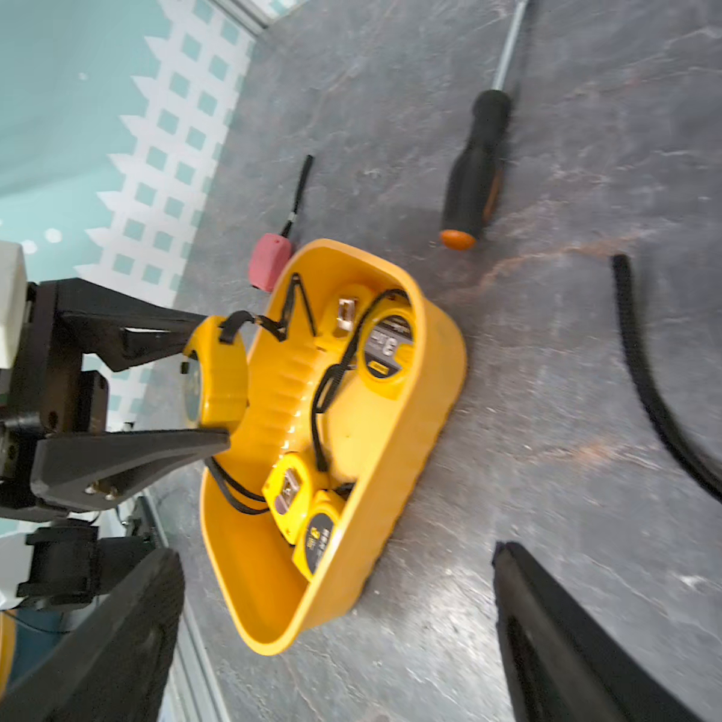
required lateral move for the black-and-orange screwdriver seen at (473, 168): Right.
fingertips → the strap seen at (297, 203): 41.7 cm.
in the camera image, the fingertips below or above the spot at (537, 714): Above.
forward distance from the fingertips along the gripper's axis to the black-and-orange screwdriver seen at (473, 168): 21.2 cm.
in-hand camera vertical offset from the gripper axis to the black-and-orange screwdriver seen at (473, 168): Up by 6.9 cm.
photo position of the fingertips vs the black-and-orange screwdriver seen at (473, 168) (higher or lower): Lower.
